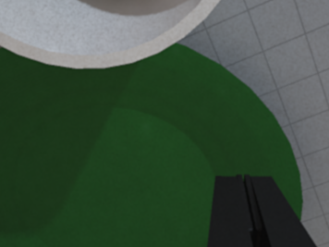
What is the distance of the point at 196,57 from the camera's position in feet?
0.507

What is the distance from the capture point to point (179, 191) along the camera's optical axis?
0.658 ft

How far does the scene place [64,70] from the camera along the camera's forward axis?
0.168 m

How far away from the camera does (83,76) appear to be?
0.557ft

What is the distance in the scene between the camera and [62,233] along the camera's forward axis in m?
0.218

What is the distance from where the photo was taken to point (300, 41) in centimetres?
16.6

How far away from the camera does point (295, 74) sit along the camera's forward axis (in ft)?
0.567

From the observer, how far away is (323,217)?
205 mm

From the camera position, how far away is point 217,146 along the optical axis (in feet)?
0.601

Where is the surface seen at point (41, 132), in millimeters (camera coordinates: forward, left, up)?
(192, 61, -4)
